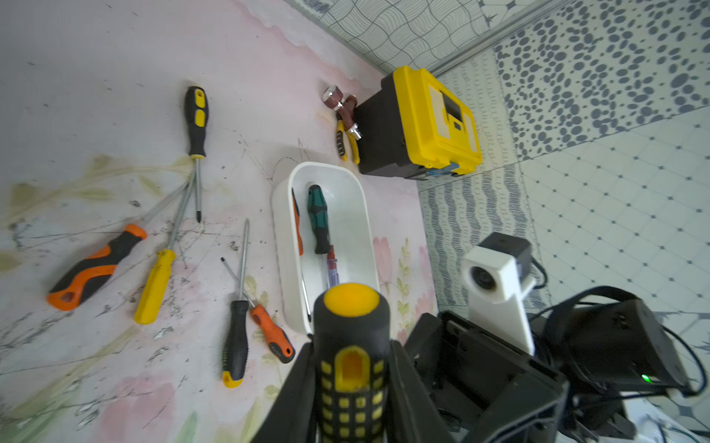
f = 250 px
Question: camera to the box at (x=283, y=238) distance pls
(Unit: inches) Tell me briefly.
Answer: The depth of the box at (x=283, y=238) is 13.7in.

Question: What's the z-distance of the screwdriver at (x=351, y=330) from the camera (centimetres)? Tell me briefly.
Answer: The depth of the screwdriver at (x=351, y=330) is 6.9cm.

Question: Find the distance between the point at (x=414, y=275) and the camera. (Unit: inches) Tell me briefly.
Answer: The distance from the camera to the point at (x=414, y=275) is 26.0in.

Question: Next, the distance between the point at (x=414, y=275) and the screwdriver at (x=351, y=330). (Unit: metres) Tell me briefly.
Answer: The distance from the point at (x=414, y=275) to the screwdriver at (x=351, y=330) is 0.626m.

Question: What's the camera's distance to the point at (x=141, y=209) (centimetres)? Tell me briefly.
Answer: Relative to the camera, the point at (x=141, y=209) sits at a depth of 26.2cm.

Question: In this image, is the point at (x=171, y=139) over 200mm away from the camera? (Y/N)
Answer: Y

